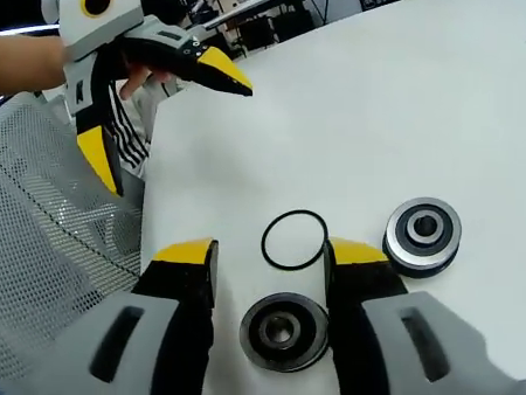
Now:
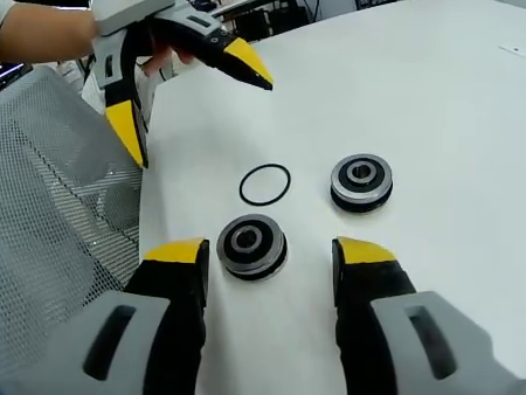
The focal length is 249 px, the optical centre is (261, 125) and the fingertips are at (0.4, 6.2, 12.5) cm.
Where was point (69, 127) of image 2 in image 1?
[52, 159]
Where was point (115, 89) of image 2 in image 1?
[85, 115]
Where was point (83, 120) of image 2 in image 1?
[69, 149]
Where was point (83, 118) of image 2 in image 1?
[69, 146]
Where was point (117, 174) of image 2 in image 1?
[105, 206]
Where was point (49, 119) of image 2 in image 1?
[32, 152]
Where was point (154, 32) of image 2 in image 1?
[126, 51]
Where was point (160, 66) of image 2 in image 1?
[144, 84]
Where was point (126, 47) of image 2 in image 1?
[97, 70]
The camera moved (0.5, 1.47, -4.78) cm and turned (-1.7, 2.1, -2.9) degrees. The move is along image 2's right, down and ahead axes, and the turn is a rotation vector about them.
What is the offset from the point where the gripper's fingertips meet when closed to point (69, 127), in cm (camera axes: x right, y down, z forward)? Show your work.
Same point in image 1: (52, 159)
Lens distortion: too large to triangulate
Depth by eye ≈ 21.6 cm
Right of the camera ≈ -21.3 cm
Down from the camera ≈ 0.3 cm
Offset = (right, down, depth) - fingertips = (-21.3, 0.3, 21.6) - (0.4, 6.2, 12.5) = (-21.7, -5.9, 9.1) cm
Between the fingers? no
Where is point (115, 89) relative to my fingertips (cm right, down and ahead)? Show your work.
Same point in image 1: (85, 115)
Lens distortion: too large to triangulate
Depth by eye ≈ 15.6 cm
Right of the camera ≈ -10.6 cm
Down from the camera ≈ -2.6 cm
Offset = (right, down, depth) - fingertips = (-10.6, -2.6, 15.6) - (0.4, 6.2, 12.5) = (-11.0, -8.8, 3.1) cm
Between the fingers? no
